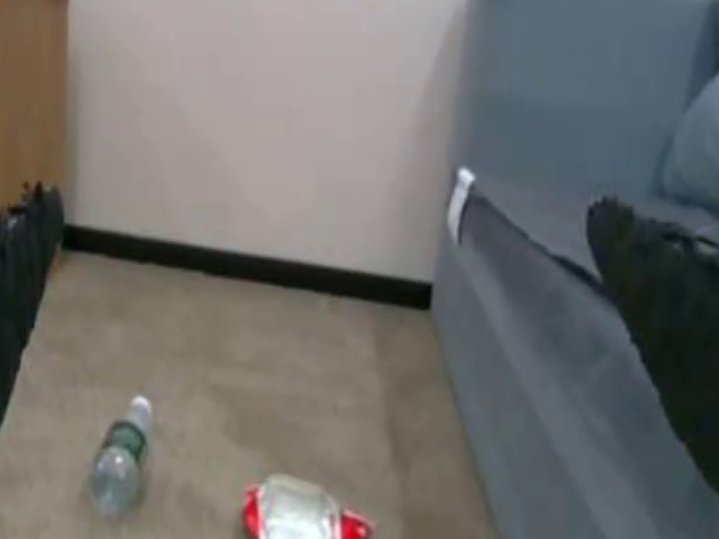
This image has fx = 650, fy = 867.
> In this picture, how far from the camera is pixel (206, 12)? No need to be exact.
In this image, the depth of pixel (206, 12) is roughly 4 ft.
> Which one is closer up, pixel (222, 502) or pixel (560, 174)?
For pixel (222, 502) versus pixel (560, 174), closer to the camera is pixel (222, 502).
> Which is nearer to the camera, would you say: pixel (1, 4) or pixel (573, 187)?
Measured from the camera, the closer of pixel (1, 4) and pixel (573, 187) is pixel (1, 4).
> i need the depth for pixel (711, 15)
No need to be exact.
The estimated depth of pixel (711, 15) from the camera is 4 ft.
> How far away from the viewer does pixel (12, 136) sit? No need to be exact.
Pixel (12, 136) appears at a camera distance of 3 ft.
